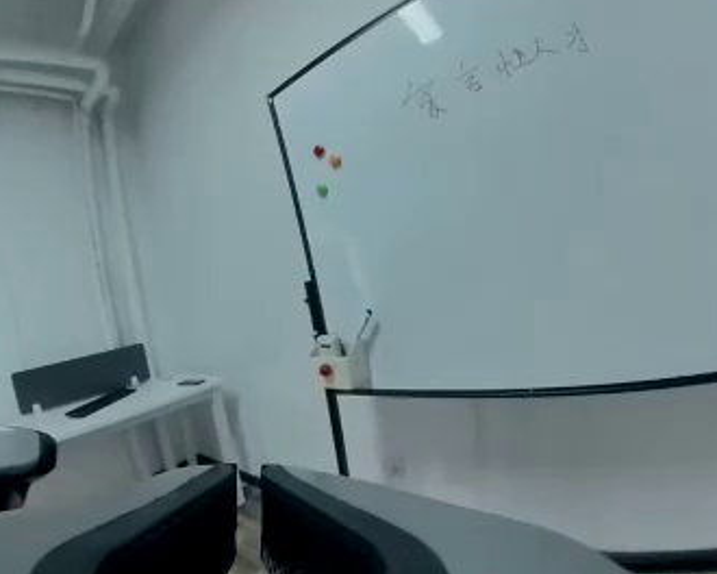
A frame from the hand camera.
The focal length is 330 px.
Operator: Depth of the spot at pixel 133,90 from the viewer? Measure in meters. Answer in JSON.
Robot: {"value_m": 1.971}
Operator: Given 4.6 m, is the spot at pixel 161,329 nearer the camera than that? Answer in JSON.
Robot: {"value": true}
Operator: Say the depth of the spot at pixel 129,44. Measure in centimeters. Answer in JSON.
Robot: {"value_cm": 194.8}
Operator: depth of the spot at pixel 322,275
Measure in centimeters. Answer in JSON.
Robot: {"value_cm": 89.1}
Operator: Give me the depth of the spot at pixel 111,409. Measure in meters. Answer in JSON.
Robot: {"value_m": 1.154}
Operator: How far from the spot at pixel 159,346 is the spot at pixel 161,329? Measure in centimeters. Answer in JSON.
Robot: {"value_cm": 12.3}
